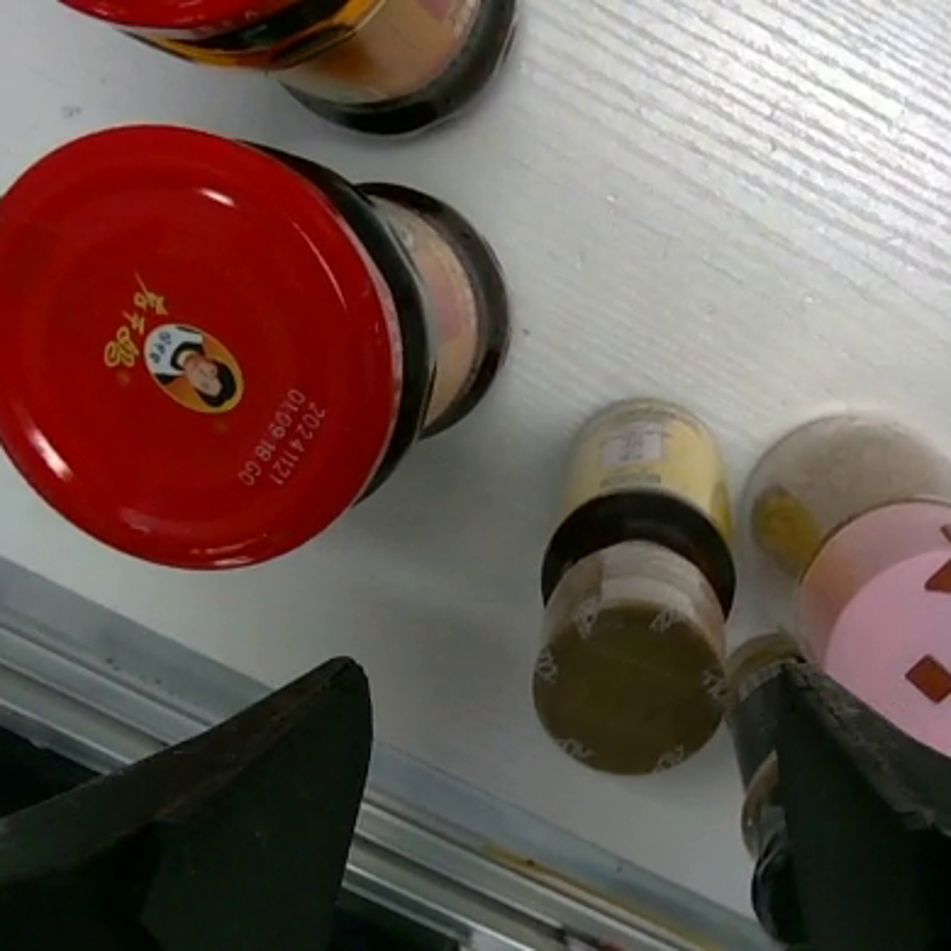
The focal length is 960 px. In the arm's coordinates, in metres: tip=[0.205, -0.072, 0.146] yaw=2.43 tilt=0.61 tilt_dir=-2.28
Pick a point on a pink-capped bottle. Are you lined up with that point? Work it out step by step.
Pink-capped bottle: at (937, 642)
Spot straight below the gripper: (569, 682)
Error right in the picture ≈ 0.067 m
Error up in the picture ≈ -0.004 m
Picture right, in the arm's axes = (cos(yaw), sin(yaw)) = (cos(2.43), sin(2.43)) = (-0.757, 0.653)
Picture up, in the arm's axes = (-sin(yaw), cos(yaw)) = (-0.653, -0.757)
Move = error right · picture right + error up · picture up = 0.067 · (-0.757, 0.653) + (-0.004) · (-0.653, -0.757) = (-0.048, 0.047) m
Goal = tip + move = (0.205, -0.072) + (-0.048, 0.047) = (0.157, -0.025) m
Distance to move = √((-0.048)² + 0.047²) = 0.067 m
Lined up (within 0.02 m)? 0.067 ≥ 0.02, so no
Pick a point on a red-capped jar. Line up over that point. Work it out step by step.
Red-capped jar: at (186, 347)
Spot straight below the gripper: (569, 682)
Error right in the picture ≈ -0.056 m
Error up in the picture ≈ 0.051 m
Picture right, in the arm's axes = (cos(yaw), sin(yaw)) = (cos(2.43), sin(2.43)) = (-0.757, 0.653)
Picture up, in the arm's axes = (-sin(yaw), cos(yaw)) = (-0.653, -0.757)
Move = error right · picture right + error up · picture up = -0.056 · (-0.757, 0.653) + 0.051 · (-0.653, -0.757) = (0.009, -0.075) m
Goal = tip + move = (0.205, -0.072) + (0.009, -0.075) = (0.214, -0.147) m
Distance to move = √(0.009² + (-0.075)²) = 0.076 m
Lined up before moving (within 0.02 m)? 0.076 ≥ 0.02, so no
